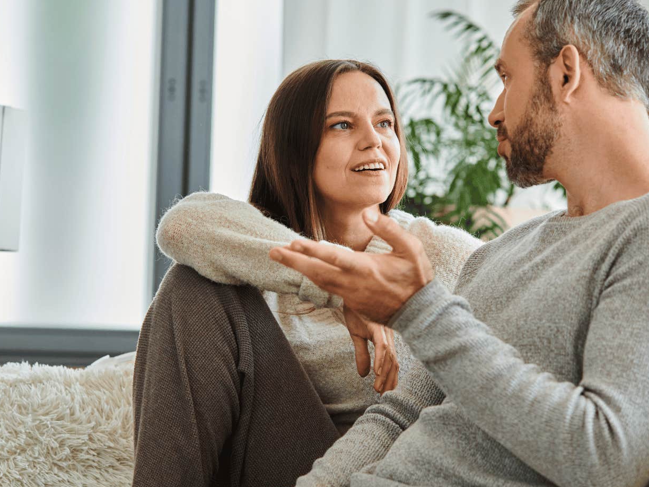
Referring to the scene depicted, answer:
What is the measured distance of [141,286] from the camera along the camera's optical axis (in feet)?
10.5

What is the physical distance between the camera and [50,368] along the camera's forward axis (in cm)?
192

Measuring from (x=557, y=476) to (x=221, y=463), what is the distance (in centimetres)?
76

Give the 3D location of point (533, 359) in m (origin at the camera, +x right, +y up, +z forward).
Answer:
(0.24, -0.13, 1.03)

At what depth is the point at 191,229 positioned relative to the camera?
1.57 meters

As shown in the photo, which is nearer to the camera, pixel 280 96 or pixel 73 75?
pixel 280 96

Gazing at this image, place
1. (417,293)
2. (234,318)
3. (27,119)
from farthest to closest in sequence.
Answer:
(27,119) > (234,318) > (417,293)

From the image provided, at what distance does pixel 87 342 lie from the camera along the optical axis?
3.16 meters

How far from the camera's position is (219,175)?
327 cm

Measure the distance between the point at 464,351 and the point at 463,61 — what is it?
8.21 feet

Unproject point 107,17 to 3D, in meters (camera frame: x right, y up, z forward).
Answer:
(-0.75, 0.79, 3.23)

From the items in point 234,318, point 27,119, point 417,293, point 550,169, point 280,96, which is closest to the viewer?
point 417,293

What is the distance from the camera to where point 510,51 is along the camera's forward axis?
128 centimetres

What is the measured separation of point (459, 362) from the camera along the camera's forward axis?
94 centimetres

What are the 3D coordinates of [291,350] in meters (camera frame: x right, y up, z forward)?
(-0.05, -0.18, 1.51)

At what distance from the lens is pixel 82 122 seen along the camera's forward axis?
10.5 feet

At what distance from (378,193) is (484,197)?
3.69 feet

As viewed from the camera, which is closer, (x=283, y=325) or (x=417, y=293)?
(x=417, y=293)

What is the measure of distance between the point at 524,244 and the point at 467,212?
1.57 m

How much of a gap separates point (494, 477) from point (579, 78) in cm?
53

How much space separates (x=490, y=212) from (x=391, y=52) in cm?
89

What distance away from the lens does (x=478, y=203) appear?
2858 millimetres

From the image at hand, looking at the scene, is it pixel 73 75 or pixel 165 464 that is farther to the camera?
pixel 73 75
